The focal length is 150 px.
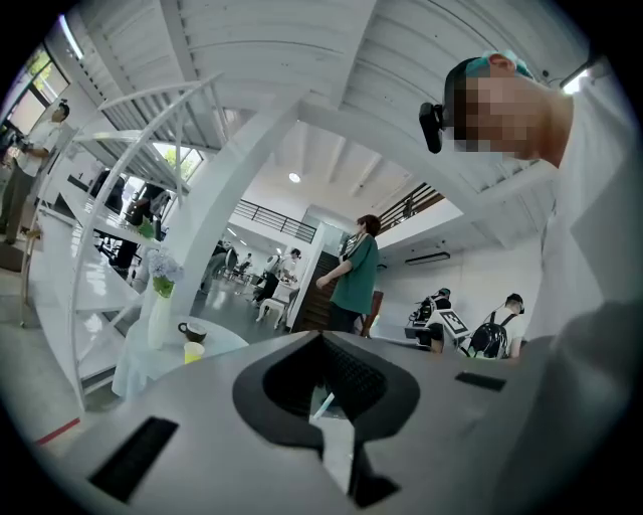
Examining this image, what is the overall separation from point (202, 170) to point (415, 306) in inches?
313.65

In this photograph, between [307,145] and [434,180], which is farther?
[307,145]

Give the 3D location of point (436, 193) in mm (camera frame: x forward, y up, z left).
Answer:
(2346, 1197, -2204)

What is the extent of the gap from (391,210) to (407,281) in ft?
6.323

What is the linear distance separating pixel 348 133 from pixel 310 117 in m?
0.399

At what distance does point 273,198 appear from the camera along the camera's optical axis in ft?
20.222

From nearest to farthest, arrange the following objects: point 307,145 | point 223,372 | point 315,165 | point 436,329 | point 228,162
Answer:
point 223,372, point 436,329, point 228,162, point 307,145, point 315,165

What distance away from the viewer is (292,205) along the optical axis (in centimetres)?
628.1

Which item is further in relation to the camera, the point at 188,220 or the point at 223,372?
the point at 188,220

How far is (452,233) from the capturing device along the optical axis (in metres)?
2.267

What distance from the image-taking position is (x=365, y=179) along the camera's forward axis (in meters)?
5.435

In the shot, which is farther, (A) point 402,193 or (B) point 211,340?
(A) point 402,193

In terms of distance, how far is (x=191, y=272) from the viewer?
2.443 ft

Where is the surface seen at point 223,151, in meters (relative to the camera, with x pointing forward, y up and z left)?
(0.797, 0.708, 0.648)

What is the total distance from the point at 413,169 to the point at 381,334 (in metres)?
1.765

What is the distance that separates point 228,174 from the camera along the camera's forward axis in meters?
0.780

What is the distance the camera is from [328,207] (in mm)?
6444

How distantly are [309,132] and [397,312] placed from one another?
604.1 centimetres

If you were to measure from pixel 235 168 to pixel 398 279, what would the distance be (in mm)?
4210

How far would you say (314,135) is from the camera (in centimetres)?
431.3

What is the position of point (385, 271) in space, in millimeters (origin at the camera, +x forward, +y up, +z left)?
(4486, -447, -2020)

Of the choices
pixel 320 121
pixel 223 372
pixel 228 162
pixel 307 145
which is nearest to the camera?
pixel 223 372

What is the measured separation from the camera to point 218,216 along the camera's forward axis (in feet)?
2.739
